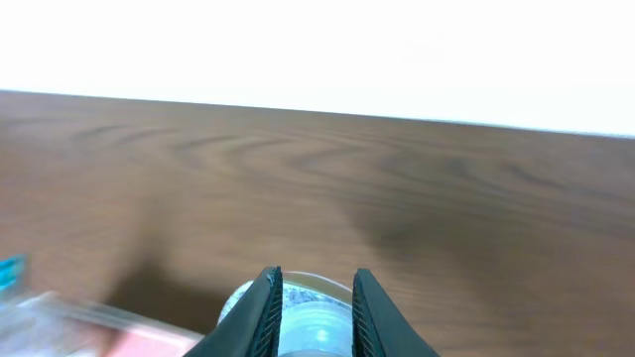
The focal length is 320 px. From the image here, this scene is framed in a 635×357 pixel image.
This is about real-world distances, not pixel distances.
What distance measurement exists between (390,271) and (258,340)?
35.1 cm

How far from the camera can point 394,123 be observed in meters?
0.50

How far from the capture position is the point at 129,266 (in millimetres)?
430

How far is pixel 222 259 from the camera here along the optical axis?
42.1 centimetres

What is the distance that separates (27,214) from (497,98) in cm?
71.7

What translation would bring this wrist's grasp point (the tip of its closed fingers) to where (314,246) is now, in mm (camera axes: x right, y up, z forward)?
(-1, -54, 320)

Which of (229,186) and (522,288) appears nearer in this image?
(522,288)

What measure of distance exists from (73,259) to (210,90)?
1.059 feet

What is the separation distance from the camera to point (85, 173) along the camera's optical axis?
52.2 centimetres

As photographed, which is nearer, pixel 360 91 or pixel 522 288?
pixel 522 288

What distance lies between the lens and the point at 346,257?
0.40m

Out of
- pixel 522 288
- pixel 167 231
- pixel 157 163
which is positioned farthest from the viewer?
pixel 157 163

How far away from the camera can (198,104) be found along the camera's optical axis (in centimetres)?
57.4

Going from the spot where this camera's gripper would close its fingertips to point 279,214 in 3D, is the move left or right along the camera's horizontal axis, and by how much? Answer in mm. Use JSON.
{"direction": "left", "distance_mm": 48}

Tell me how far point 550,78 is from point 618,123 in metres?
0.13

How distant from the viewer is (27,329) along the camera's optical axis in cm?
40.1

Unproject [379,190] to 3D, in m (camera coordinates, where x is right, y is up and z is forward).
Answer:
(0.090, -0.019, 0.446)

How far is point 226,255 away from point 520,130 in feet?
1.49

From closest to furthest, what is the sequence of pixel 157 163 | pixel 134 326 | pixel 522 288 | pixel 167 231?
pixel 522 288 → pixel 134 326 → pixel 167 231 → pixel 157 163

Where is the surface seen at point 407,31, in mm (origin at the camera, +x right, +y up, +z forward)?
(110, 174, 381)

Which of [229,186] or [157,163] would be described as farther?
[157,163]

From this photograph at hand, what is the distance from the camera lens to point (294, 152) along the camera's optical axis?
49.6 cm

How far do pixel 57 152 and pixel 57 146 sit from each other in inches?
0.62

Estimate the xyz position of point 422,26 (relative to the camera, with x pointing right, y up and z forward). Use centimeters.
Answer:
(12.5, 17.6, 37.3)

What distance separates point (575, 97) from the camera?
413mm

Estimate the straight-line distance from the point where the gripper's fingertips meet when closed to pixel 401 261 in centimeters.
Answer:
32.4

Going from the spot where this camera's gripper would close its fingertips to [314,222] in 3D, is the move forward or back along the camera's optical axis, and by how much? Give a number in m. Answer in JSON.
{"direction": "forward", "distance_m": 0.338}
